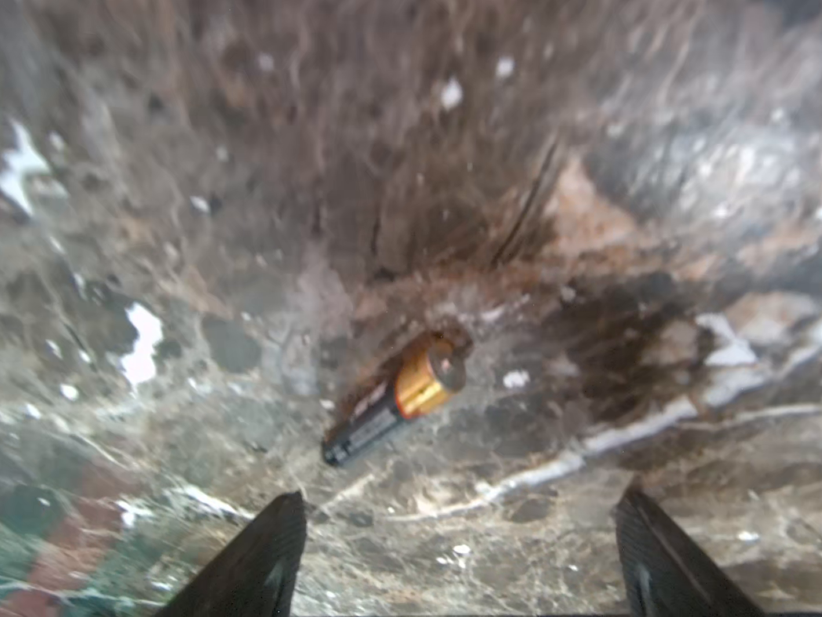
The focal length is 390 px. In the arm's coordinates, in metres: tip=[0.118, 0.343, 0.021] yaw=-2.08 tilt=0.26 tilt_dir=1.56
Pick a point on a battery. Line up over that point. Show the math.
Battery: pixel (392, 403)
Where the gripper would land: (465, 470)
Gap right in the image ≈ -0.014 m
Gap up in the image ≈ 0.030 m
Image right, in the arm's axes = (cos(yaw), sin(yaw)) = (cos(-2.08), sin(-2.08)) = (-0.487, -0.873)
Image up, in the arm's axes = (-sin(yaw), cos(yaw)) = (0.873, -0.487)
Move = gap right * image right + gap up * image up = -0.014 * (-0.487, -0.873) + 0.030 * (0.873, -0.487) = (0.033, -0.002) m
Goal = tip + move = (0.118, 0.343) + (0.033, -0.002) = (0.151, 0.341) m
Distance to move = sqrt(0.033^2 + (-0.002)^2) = 0.033 m
Lined up before the move (within 0.02 m)? 0.033 >= 0.02, so no
